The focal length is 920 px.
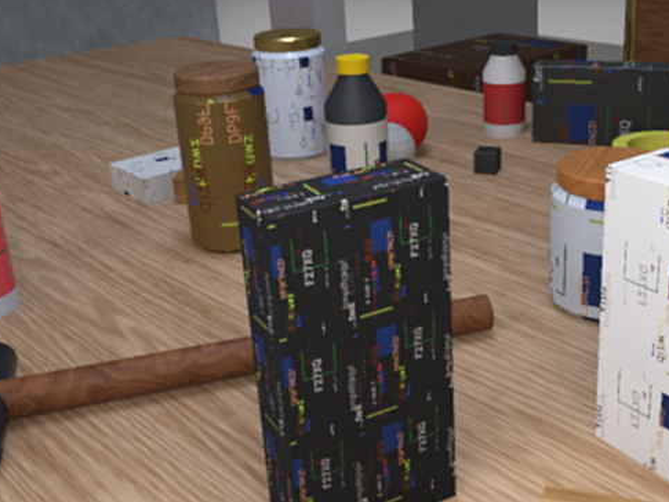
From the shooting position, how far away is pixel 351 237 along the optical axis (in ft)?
1.272

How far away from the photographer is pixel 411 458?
444 millimetres

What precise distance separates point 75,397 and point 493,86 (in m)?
0.644

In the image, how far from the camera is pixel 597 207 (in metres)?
0.589

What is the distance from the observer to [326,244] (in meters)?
0.383

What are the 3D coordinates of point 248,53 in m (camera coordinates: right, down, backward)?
(-0.152, -0.354, -1.650)

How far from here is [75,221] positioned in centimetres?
88.8

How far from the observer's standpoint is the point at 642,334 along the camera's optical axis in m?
0.450

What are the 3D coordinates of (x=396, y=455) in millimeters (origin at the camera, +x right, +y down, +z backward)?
(30, 98, -439)

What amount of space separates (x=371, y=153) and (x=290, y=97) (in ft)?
0.609

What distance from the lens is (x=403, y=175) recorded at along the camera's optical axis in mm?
405

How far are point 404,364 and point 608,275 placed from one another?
121 millimetres

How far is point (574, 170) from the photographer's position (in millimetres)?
606

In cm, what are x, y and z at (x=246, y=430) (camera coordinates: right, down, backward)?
(-5.0, 10.4, -53.8)

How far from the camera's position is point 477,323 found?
0.610 metres
